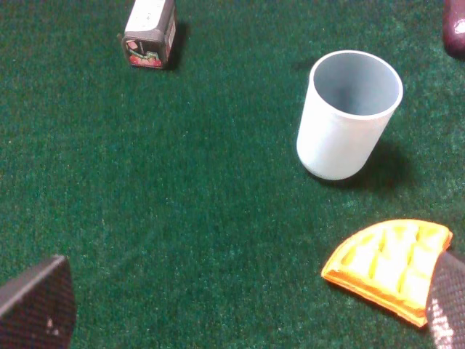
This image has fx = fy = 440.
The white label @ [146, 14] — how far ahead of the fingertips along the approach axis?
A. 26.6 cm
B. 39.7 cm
B
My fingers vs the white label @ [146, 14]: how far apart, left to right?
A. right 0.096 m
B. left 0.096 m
B
